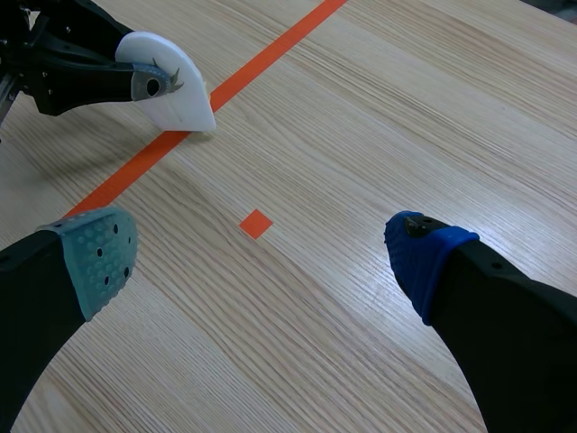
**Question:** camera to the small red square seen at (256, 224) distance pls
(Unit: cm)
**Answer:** approx. 28.7 centimetres

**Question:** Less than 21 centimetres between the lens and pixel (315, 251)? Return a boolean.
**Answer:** false

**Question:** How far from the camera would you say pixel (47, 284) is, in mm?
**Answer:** approx. 82 millimetres

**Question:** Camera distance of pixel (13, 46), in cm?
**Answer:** approx. 21.0 centimetres

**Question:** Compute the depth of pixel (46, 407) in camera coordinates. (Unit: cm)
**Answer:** approx. 23.1 centimetres

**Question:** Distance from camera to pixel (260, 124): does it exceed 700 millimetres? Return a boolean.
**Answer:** false

